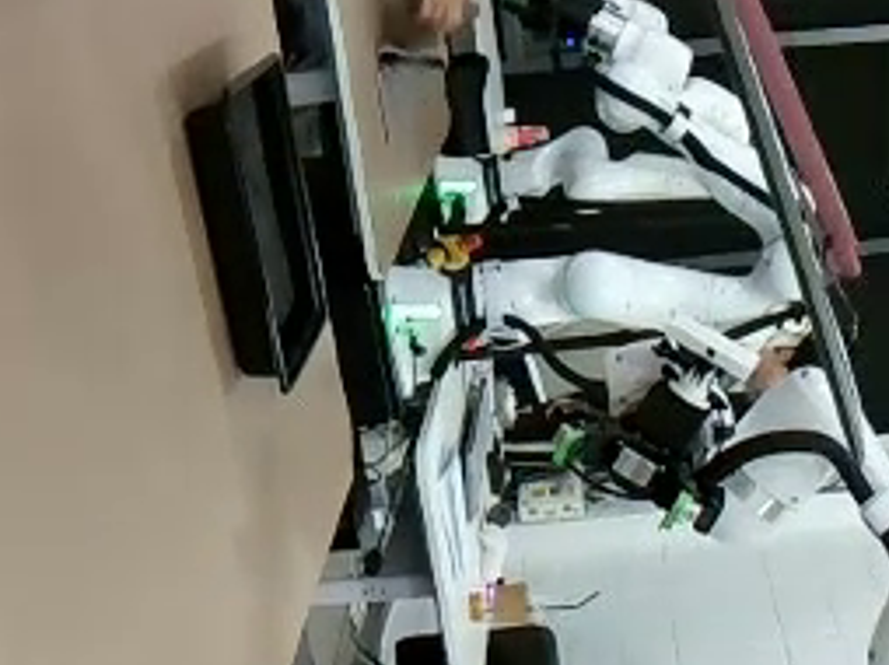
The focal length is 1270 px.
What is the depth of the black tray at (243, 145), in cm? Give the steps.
True size ≈ 18.3 cm
Edges: (231, 90), (289, 389)
Apparent size = sqrt((289 - 231)^2 + (389 - 90)^2) = 305 px
Depth = focal length * true size / apparent size = 1270 * 18.3 / 305 = 76.2 cm
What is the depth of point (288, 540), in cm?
81.2
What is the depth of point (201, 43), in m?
0.717
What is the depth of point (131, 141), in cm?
59.2
